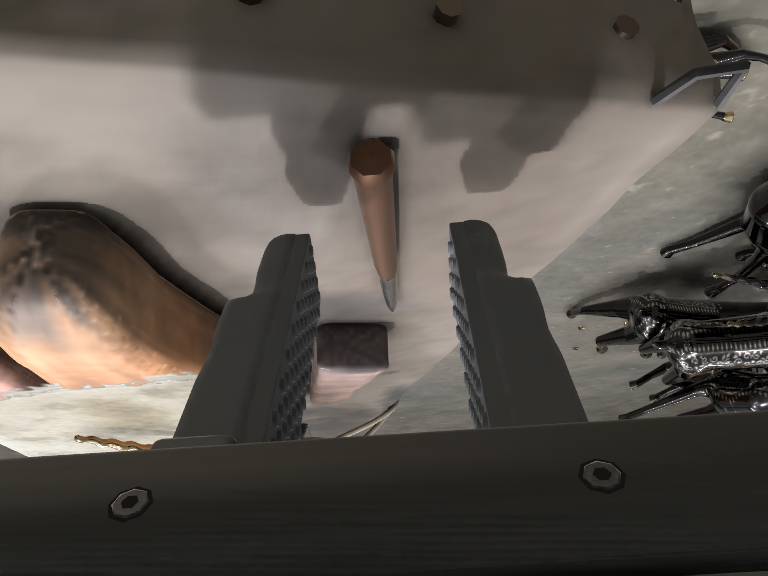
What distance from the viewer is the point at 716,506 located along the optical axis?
0.213ft

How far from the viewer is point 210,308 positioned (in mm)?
250

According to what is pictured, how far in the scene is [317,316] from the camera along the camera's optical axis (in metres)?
0.157

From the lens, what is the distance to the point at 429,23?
5.69 inches

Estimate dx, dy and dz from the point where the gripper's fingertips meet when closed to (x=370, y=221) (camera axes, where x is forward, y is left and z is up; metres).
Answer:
(0.010, 0.003, 0.011)

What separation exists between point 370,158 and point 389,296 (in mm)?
88

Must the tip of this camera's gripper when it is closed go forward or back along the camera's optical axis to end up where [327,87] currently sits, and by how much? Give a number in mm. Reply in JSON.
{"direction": "back", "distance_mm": 28}

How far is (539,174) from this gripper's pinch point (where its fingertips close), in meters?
0.048

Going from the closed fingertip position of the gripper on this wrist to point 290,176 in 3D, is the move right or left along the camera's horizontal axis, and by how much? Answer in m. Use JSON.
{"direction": "left", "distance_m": 0.023}

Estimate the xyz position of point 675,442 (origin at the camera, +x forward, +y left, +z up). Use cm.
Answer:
(7.3, -3.2, -1.7)

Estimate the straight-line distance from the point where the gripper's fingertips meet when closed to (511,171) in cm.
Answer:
4.1

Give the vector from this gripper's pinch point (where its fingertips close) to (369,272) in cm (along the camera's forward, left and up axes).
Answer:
(6.2, 0.5, -0.1)

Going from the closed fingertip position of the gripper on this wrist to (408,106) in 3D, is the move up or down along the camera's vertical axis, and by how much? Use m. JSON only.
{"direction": "up", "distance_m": 0.033}

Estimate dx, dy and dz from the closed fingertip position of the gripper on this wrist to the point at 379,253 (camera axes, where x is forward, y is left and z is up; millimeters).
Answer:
(30, 1, 4)

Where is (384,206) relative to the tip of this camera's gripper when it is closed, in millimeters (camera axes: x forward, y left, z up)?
(1, 0, 14)

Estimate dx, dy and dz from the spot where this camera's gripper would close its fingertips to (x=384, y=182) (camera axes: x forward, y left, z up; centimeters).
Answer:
(-1.0, 0.0, 1.8)

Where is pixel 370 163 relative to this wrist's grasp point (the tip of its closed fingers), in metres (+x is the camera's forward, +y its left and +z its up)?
(-0.013, 0.003, 0.022)

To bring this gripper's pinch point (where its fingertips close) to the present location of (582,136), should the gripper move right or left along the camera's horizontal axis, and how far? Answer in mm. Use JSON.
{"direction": "right", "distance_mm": 48}

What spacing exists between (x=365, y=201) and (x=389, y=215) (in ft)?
0.037
